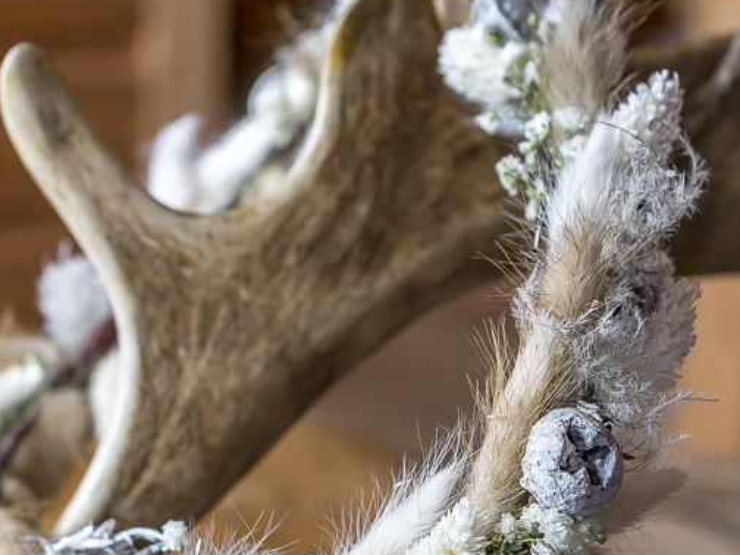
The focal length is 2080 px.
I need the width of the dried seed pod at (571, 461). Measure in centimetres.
2.2 cm
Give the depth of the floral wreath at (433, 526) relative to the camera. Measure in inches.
17.2 in
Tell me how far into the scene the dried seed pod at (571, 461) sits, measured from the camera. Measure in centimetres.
42.6 cm
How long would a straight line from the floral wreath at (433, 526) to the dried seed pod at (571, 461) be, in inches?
1.3 in
